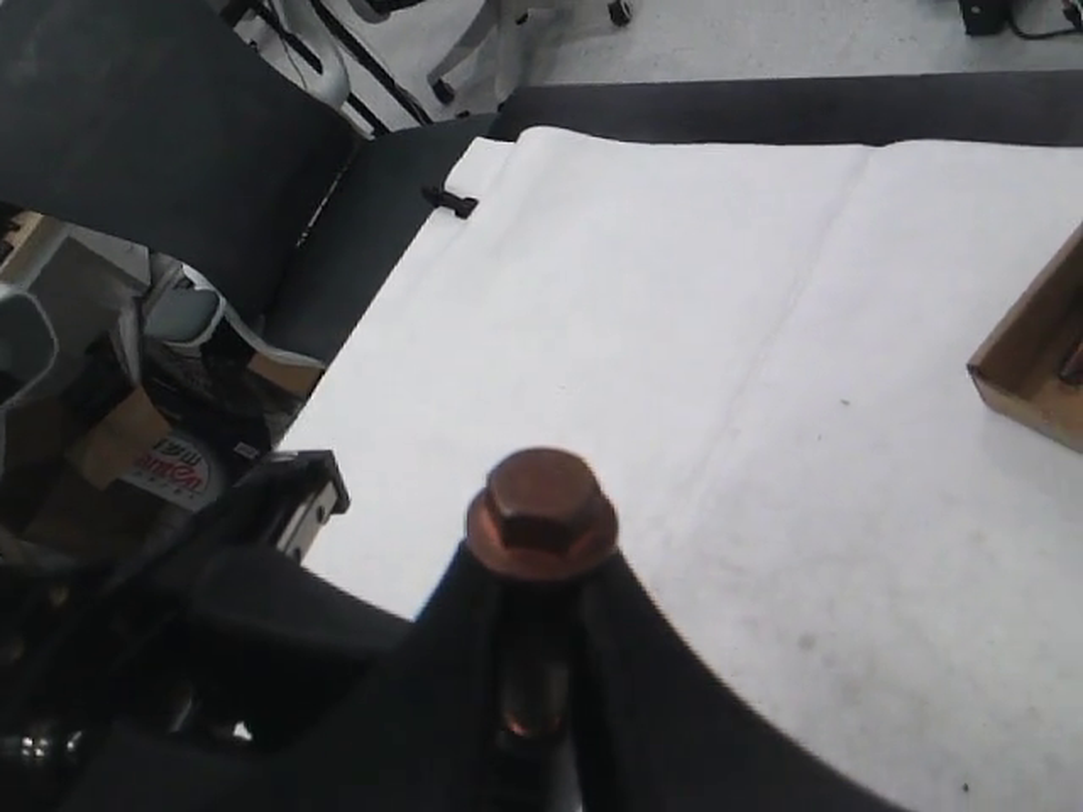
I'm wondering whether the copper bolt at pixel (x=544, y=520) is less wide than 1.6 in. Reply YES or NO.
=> YES
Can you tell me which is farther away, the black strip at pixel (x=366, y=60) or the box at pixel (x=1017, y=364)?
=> The black strip
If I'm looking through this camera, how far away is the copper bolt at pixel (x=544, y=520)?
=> 101 mm
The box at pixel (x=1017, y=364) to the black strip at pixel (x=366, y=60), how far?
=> 1915 mm
